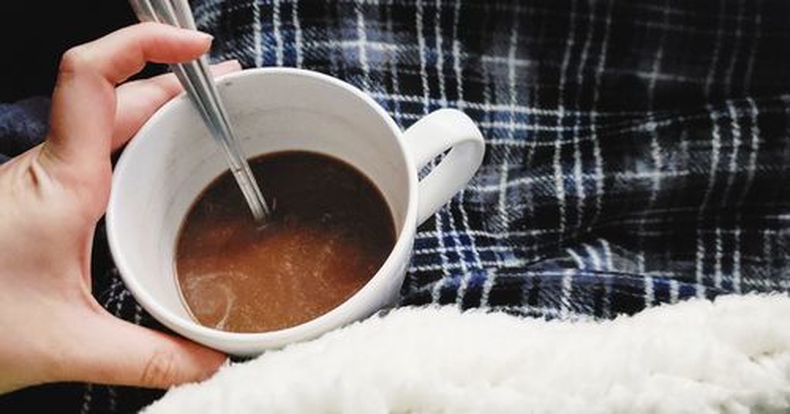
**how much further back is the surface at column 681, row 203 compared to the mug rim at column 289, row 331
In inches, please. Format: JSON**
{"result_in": 4.3}

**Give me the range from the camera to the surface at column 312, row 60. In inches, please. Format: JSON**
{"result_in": 17.9}

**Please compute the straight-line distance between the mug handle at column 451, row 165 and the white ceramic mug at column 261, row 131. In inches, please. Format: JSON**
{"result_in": 2.6}

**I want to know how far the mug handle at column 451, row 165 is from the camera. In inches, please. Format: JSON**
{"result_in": 15.2}

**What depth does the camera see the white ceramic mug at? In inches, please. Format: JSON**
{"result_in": 16.0}

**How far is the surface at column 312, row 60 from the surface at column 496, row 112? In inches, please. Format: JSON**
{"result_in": 2.8}

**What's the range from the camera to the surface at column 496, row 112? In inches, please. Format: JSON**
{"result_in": 18.2}

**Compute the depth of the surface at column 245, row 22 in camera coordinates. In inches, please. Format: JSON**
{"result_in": 17.8}

